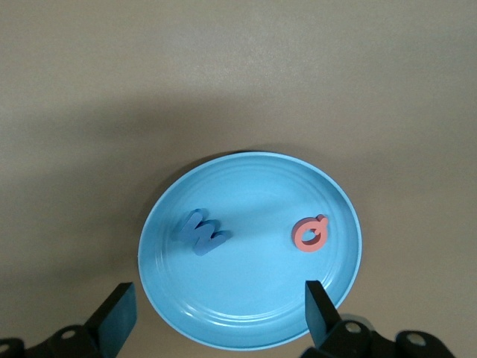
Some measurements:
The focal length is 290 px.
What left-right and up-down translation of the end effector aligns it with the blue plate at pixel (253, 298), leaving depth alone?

To center the blue plate at pixel (253, 298) on the tool axis, the gripper moves 2.6 cm to the right and 7.3 cm down.

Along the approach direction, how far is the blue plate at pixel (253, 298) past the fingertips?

Along the gripper's pointing direction, the blue plate at pixel (253, 298) lies ahead of the fingertips by 11.7 cm.

